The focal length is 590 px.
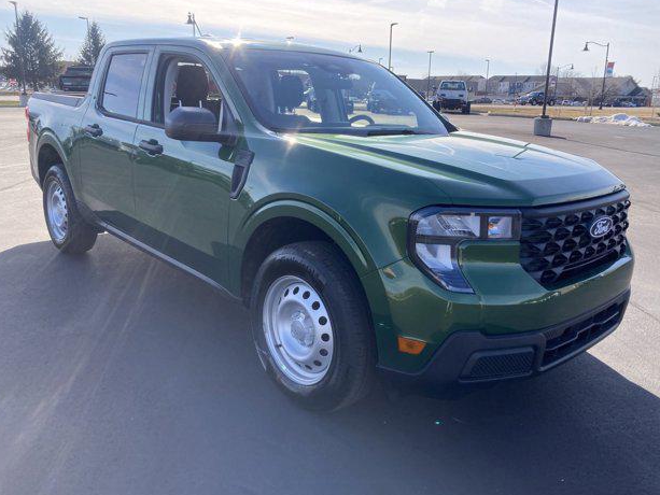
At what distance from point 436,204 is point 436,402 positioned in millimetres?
1318

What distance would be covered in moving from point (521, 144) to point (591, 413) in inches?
64.3

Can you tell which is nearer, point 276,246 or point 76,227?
point 276,246

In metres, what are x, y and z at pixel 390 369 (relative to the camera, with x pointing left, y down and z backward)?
(-0.27, 0.54, -2.62)

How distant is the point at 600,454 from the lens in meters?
2.81

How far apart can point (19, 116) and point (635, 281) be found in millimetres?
26296

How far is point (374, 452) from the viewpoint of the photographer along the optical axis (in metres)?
2.80

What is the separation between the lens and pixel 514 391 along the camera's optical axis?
3.39 m

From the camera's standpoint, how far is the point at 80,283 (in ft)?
16.1

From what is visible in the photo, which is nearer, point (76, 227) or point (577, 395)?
point (577, 395)

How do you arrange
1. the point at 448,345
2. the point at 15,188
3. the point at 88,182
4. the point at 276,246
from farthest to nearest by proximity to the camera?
the point at 15,188 → the point at 88,182 → the point at 276,246 → the point at 448,345

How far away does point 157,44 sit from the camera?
4170 mm

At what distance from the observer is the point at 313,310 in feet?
9.73

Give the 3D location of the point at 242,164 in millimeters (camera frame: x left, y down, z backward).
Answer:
(473, -453, -3211)

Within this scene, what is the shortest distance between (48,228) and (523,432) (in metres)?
4.79

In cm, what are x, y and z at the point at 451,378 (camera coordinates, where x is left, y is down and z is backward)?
(-51, 55, -247)

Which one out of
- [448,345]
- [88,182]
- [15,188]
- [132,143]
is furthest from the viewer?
[15,188]

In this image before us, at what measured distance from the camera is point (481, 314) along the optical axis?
2.38 m

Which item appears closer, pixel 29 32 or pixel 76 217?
pixel 76 217

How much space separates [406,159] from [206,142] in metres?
1.27

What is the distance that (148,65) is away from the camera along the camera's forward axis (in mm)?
4210

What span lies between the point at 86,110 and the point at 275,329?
114 inches

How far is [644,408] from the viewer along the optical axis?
10.5 ft
